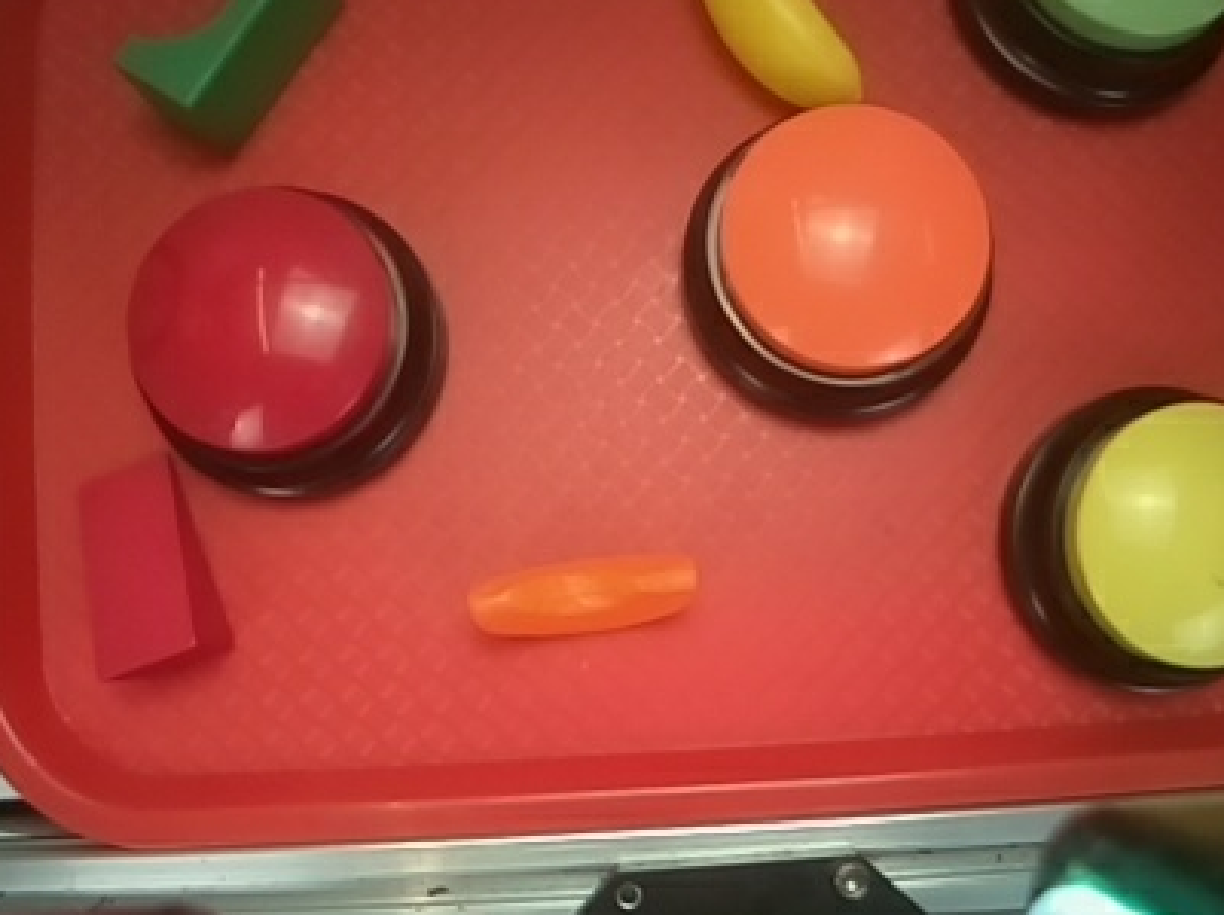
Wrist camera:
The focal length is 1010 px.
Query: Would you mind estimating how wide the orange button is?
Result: 7.0cm.
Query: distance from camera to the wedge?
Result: 26.8cm.
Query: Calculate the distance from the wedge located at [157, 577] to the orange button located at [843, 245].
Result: 20.1cm.
